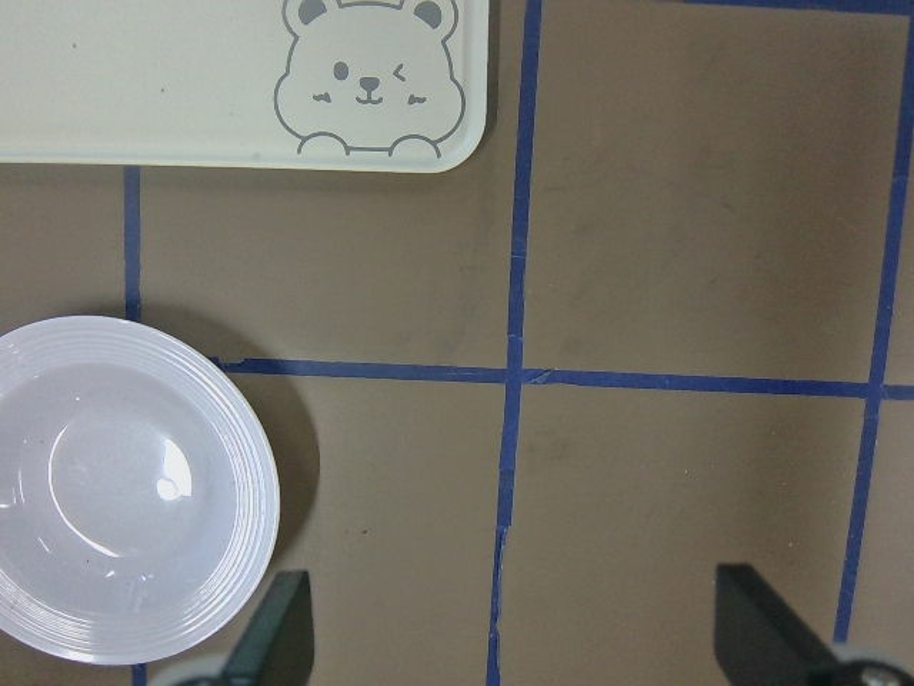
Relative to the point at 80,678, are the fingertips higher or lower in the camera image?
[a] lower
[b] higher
b
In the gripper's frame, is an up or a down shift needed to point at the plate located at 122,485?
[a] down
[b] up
a
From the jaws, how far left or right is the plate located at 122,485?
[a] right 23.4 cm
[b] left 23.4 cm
b
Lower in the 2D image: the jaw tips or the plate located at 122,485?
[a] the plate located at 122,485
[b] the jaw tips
b
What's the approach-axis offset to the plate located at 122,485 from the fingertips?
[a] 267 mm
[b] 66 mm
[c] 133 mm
a
